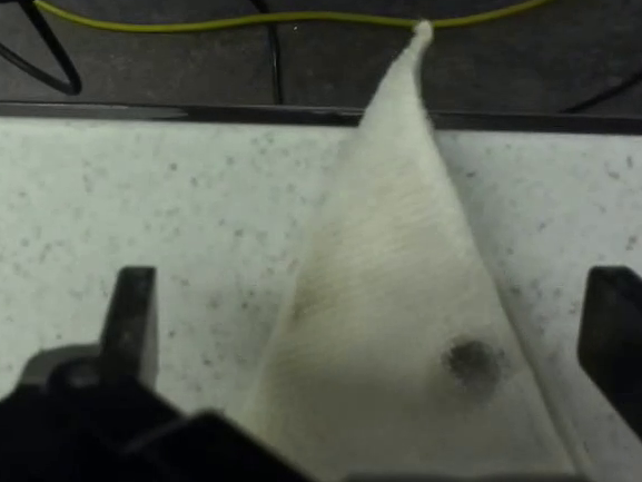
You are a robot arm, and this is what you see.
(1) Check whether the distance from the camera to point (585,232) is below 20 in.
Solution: yep
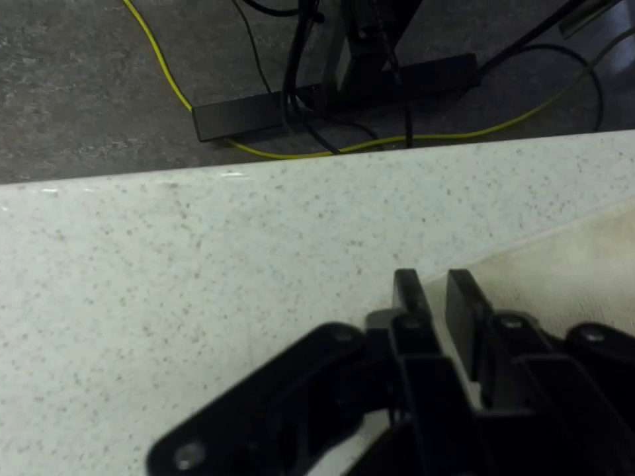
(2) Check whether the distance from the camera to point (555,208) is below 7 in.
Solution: nope
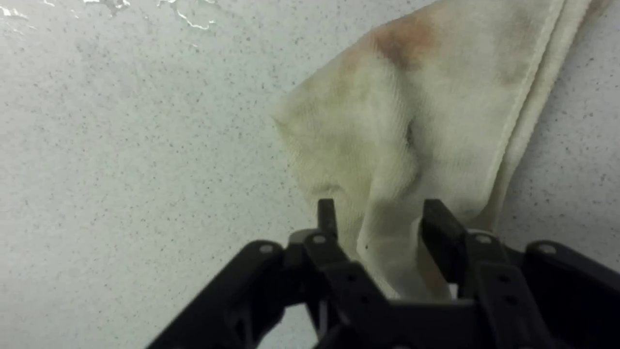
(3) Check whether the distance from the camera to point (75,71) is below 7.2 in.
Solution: nope
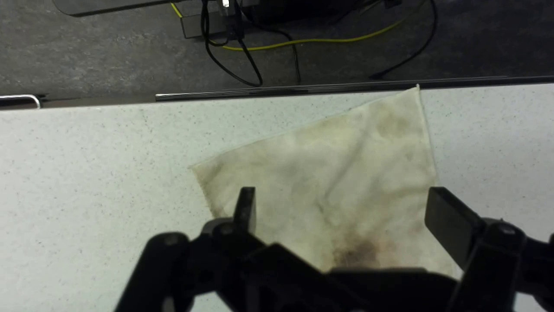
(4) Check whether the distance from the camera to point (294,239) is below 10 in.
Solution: nope
